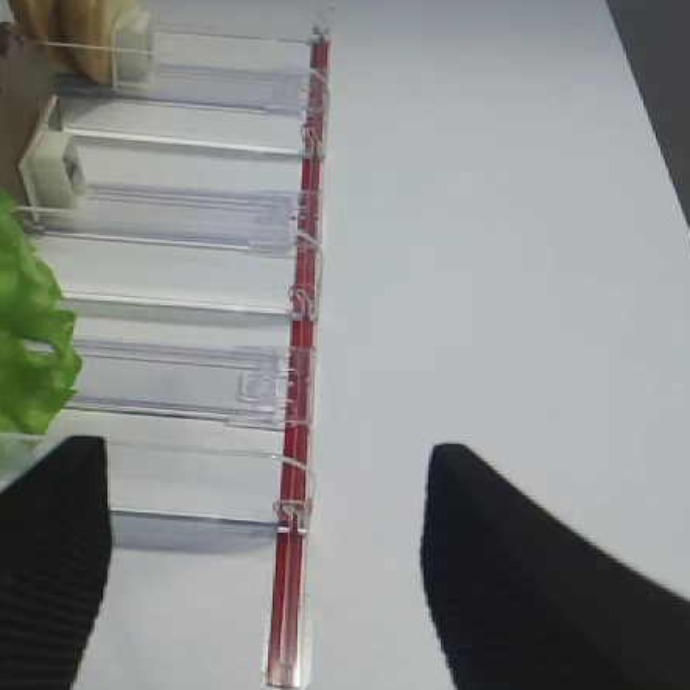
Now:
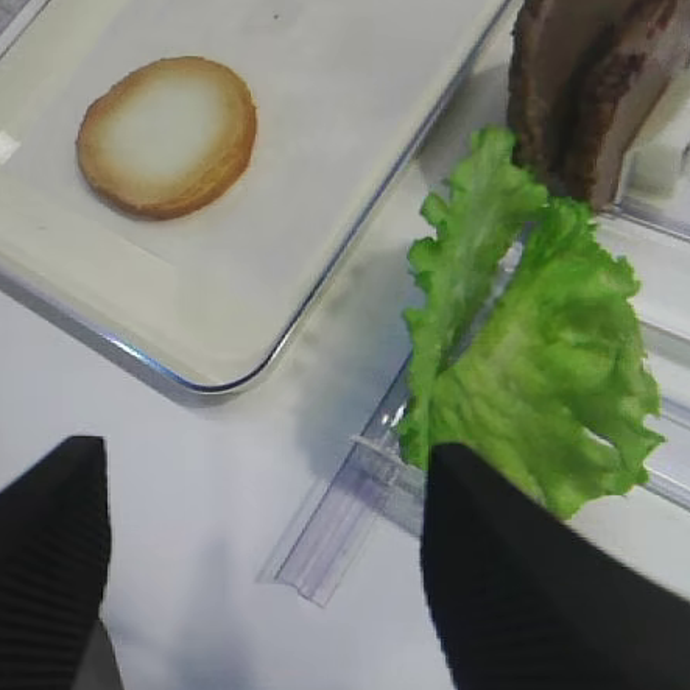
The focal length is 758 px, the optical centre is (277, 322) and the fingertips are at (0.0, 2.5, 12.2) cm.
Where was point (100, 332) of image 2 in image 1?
out of view
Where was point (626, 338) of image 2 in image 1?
[17, 244]
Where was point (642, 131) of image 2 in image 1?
[28, 150]
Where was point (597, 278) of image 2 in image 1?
out of view
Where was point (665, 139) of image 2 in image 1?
[46, 152]
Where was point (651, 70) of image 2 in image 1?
[12, 95]
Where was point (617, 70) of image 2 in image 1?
out of view
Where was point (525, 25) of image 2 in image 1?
out of view
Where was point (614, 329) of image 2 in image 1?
[8, 241]
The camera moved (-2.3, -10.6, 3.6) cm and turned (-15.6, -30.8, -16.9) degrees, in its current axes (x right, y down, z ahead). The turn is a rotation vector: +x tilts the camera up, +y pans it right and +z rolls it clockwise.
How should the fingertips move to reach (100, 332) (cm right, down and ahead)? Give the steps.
Same point in image 1: out of view, so can't triangulate
Estimated depth ≈ 35.0 cm
Right of the camera = (x - centre x) × depth / focal length = (100 - 277) × 35.0 / 758 = -8.2 cm
Down from the camera = (y - centre y) × depth / focal length = (332 - 322) × 35.0 / 758 = 0.5 cm
From the fingertips = (right, down, depth) - fingertips = (-8.2, 0.5, 35.0) - (0.0, 2.5, 12.2) = (-8.2, -2.0, 22.8) cm
Between the fingers? no
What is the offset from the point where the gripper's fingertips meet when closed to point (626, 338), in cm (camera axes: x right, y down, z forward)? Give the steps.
Same point in image 1: (17, 244)
Lens distortion: small
Corrected for the turn = (17, 244) rotated by (15.6, 30.8, 16.9) degrees = (498, 11)
Disparity in y = 11 - 338 = -327 px
Pixels from centre = 11 - 322 = -311 px
Depth = (focal length × move down - pixels from centre × move ahead) / disparity = (758 × (-10.6) - (-311) × 3.6) / (-327) = (-8034.8 - (-1119.6)) / (-327) = -6915.2 / (-327) = 21.1 cm
Right of the camera = (x - centre x) × depth / focal length = (626 - 277) × 21.1 / 758 = 9.7 cm
Down from the camera = (y - centre y) × depth / focal length = (338 - 322) × 21.1 / 758 = 0.4 cm
From the fingertips = (right, down, depth) - fingertips = (9.7, 0.4, 21.1) - (0.0, 2.5, 12.2) = (9.7, -2.1, 8.9) cm
Between the fingers? no
